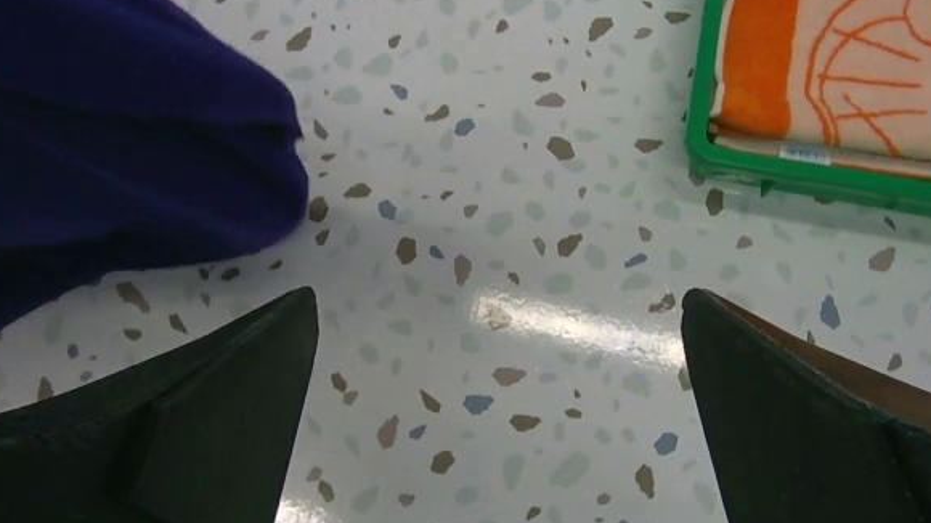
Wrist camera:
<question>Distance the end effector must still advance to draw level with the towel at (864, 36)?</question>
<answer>About 299 millimetres, forward only.</answer>
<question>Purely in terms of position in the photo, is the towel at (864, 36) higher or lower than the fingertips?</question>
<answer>The towel at (864, 36) is higher in the photo.</answer>
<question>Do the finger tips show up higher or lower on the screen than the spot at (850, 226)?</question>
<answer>The finger tips are lower in the photo.</answer>
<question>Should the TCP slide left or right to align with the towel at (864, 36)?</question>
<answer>Right, no doubt.</answer>
